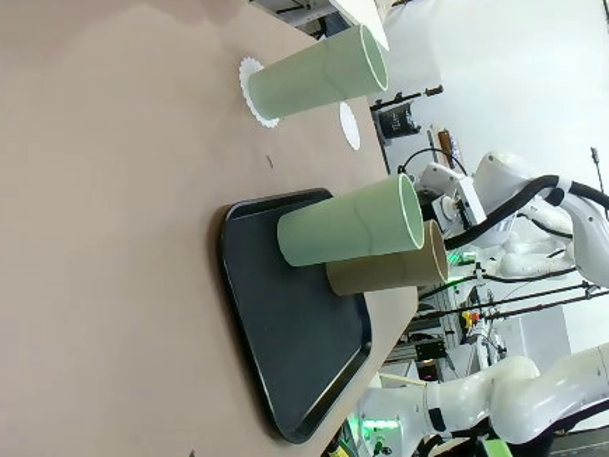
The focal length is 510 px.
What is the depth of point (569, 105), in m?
3.116
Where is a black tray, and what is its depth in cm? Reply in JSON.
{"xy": [305, 337], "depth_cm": 61.0}
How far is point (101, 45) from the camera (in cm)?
36.0
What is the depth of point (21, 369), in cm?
25.8
